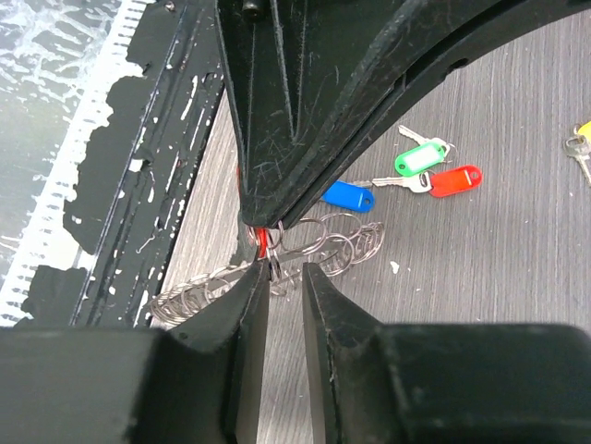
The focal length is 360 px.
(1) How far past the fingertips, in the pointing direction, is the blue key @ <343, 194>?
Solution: 14.7 centimeters.
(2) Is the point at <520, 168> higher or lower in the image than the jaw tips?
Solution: Higher.
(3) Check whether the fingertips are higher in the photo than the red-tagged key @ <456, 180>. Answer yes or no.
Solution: No.
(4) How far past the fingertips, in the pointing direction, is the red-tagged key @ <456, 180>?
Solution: 15.9 centimeters.
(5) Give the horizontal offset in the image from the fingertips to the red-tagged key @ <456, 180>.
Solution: 15.3 centimeters to the right.
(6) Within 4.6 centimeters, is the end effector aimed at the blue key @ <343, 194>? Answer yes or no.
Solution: No.
